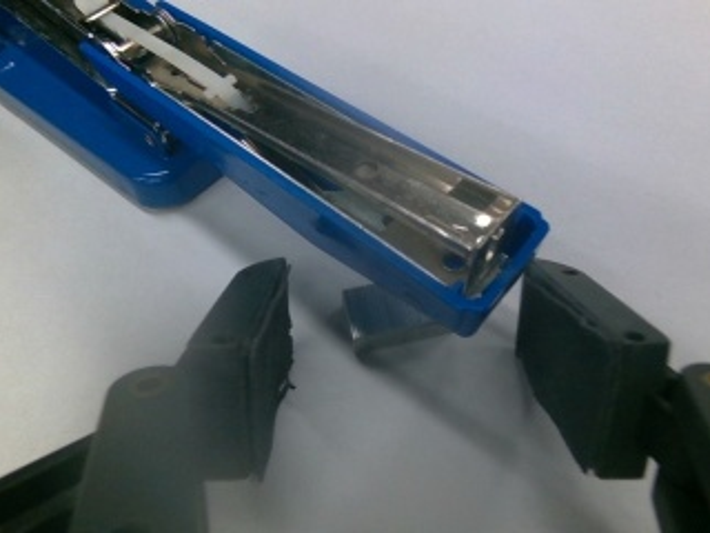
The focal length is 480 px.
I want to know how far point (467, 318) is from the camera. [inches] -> About 3.0 inches
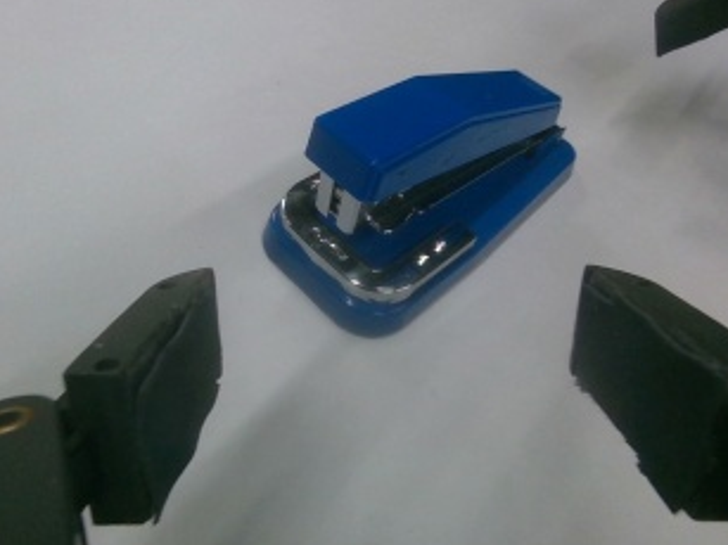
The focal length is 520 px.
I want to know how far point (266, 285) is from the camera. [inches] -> About 6.4 inches
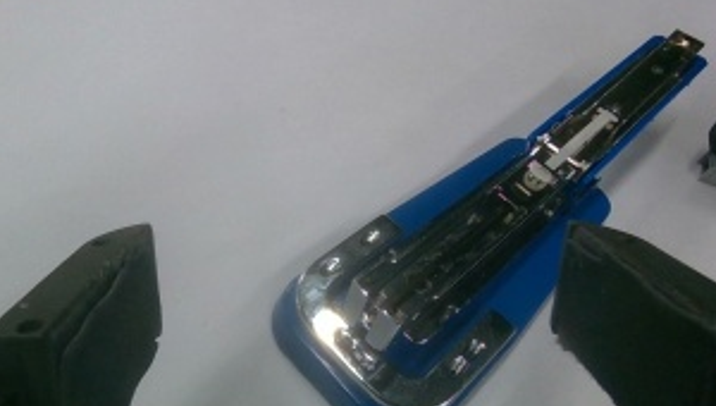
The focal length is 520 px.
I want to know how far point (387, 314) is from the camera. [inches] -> About 4.7 inches
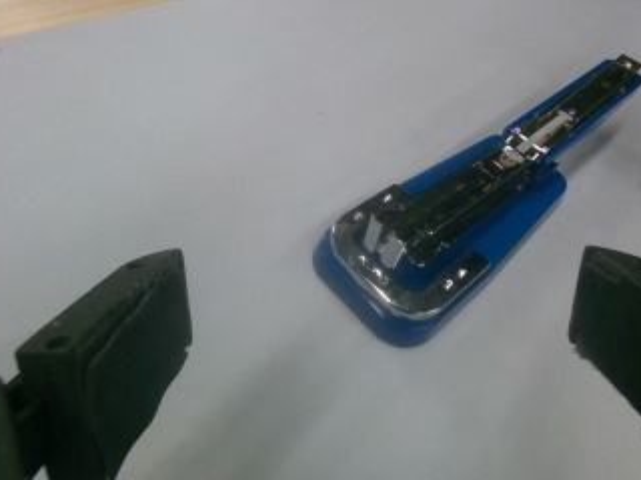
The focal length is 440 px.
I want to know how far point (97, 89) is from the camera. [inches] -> About 8.9 inches
